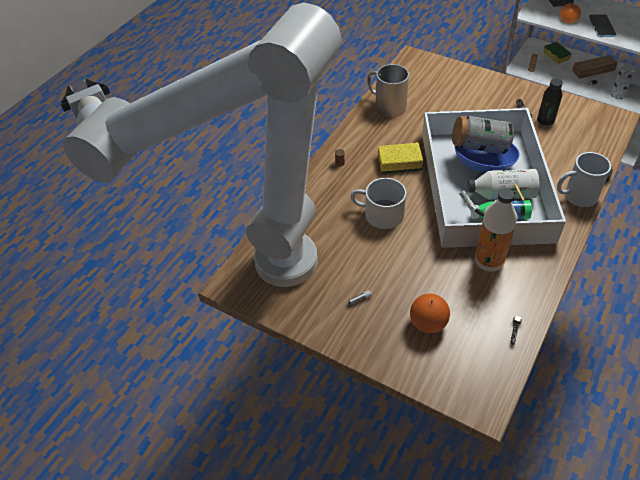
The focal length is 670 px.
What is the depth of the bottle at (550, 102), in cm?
173.9
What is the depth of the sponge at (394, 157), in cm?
165.9
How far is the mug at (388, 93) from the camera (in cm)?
174.5
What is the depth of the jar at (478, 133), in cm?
156.3
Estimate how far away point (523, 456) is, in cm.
200.6
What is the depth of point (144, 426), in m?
2.112
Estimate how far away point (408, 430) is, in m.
2.071
